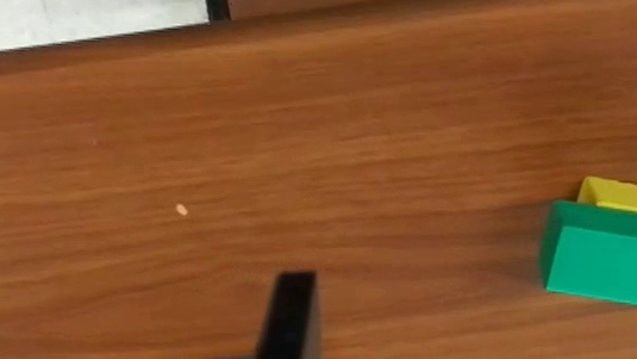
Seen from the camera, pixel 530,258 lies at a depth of 397 mm.
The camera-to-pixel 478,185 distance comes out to 389 mm.
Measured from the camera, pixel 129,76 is 395 mm away.
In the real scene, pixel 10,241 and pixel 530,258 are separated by 244 mm, point to point.
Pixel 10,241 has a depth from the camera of 429 mm.
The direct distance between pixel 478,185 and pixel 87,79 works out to 179 mm.
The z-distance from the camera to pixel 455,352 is 418 mm.
